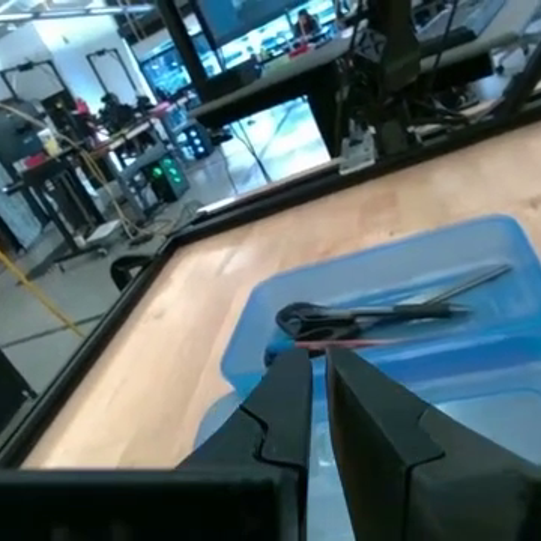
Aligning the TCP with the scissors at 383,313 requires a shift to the right.
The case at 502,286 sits 0.291 m from the gripper's fingertips.
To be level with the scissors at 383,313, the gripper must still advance 0.240 m.
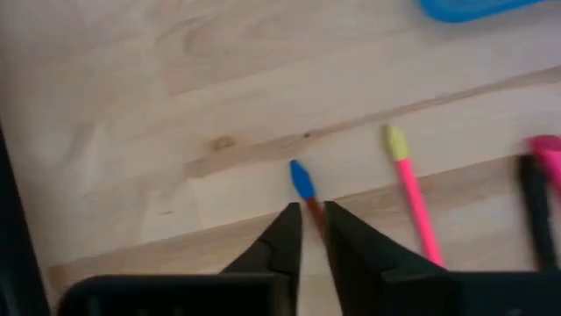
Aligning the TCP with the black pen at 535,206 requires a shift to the right.
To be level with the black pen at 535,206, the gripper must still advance 0.059 m.
